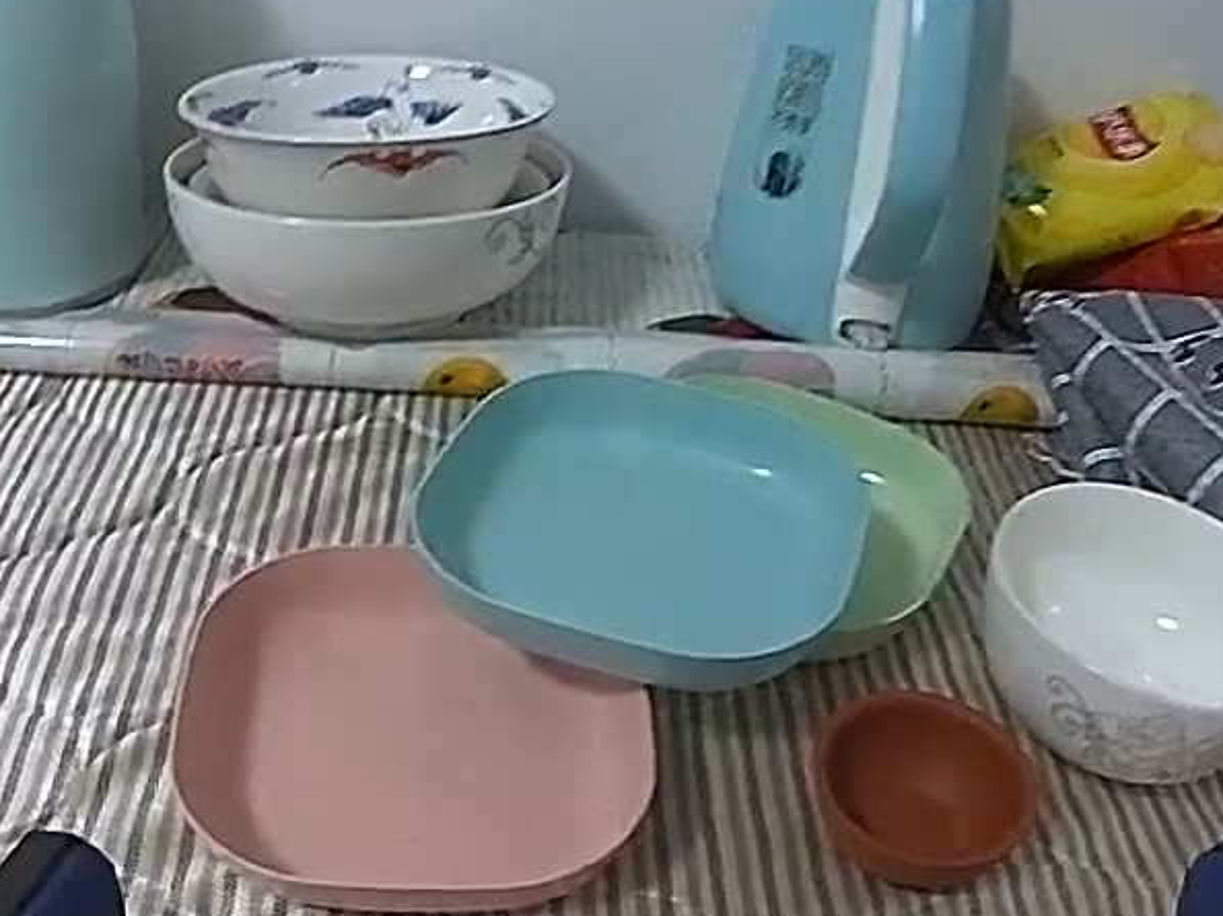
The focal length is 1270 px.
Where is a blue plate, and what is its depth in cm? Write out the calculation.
Location: (633, 525)
Opposite edges: (431, 471), (851, 582)
Apparent size = √((851 − 431)² + (582 − 471)²) = 434 px
Actual size ≈ 14.3 cm
Distance from the camera = focal length × actual size ÷ apparent size = 1270 × 14.3 ÷ 434 = 41.8 cm
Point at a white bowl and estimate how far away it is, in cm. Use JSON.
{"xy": [1147, 637], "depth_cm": 44.2}
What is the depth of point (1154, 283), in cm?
64.0
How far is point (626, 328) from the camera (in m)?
0.62
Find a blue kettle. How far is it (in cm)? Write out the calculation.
Location: (851, 229)
Opposite edges: (737, 120), (1001, 152)
Apparent size = √((1001 − 737)² + (152 − 120)²) = 266 px
Actual size ≈ 12.8 cm
Distance from the camera = focal length × actual size ÷ apparent size = 1270 × 12.8 ÷ 266 = 61.1 cm
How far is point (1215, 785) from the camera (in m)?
0.41
